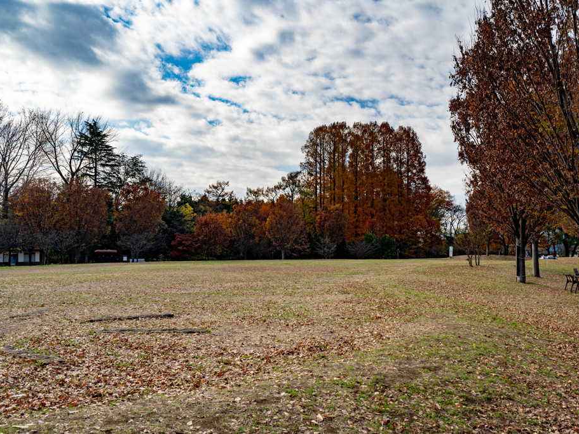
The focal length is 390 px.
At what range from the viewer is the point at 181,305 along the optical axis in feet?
44.5

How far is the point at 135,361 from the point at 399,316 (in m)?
7.57

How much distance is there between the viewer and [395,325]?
34.5 feet

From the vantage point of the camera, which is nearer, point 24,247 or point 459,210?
point 24,247

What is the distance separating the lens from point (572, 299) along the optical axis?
15.6 m

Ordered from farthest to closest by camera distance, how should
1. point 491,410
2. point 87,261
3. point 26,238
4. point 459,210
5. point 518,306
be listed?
point 459,210, point 87,261, point 26,238, point 518,306, point 491,410

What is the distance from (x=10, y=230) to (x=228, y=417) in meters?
39.3

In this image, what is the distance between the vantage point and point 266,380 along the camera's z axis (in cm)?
655

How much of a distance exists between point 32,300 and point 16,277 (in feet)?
34.1

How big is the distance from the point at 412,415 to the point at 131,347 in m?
5.98

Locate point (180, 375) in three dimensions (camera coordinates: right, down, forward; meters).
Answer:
(-1.94, 2.81, 6.83)

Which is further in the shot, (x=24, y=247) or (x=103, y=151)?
(x=103, y=151)

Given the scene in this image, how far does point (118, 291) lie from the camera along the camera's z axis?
1687cm

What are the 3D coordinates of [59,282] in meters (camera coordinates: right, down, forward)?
(-12.02, 3.42, 20.06)

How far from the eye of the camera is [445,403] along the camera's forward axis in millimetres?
5909

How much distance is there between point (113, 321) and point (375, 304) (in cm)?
851

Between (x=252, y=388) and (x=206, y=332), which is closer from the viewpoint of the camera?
(x=252, y=388)

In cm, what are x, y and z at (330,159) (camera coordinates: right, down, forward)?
(601, -844, 5674)

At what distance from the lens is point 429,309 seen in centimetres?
1276

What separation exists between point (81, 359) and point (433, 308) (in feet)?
33.9

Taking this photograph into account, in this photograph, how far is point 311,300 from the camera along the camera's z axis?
1457cm

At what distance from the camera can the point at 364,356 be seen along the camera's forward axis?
780cm

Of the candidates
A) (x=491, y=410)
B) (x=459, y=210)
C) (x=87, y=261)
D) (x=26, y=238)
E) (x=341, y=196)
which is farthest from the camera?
(x=459, y=210)
